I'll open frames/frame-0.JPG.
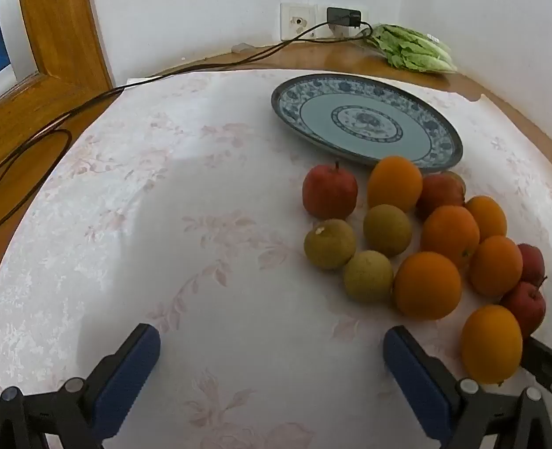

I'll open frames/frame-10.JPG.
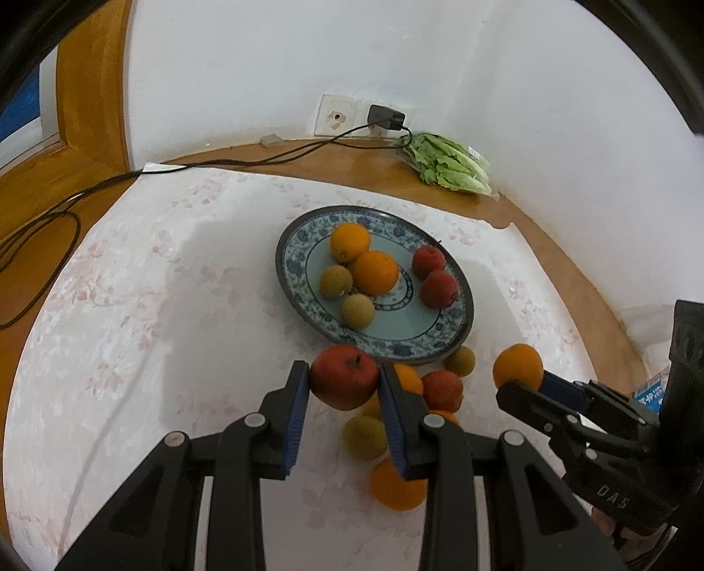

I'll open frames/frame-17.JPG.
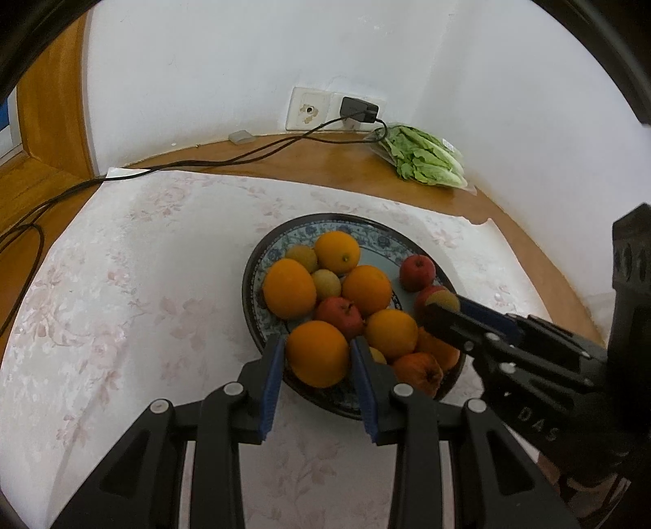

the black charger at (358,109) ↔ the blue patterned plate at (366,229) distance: 0.32 meters
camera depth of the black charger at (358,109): 0.39 meters
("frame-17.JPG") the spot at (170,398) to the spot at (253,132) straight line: 0.41 meters
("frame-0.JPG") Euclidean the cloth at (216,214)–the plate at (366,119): 0.17 meters
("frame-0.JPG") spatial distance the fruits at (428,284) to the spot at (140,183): 0.19 meters
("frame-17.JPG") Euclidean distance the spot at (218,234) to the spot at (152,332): 0.10 meters
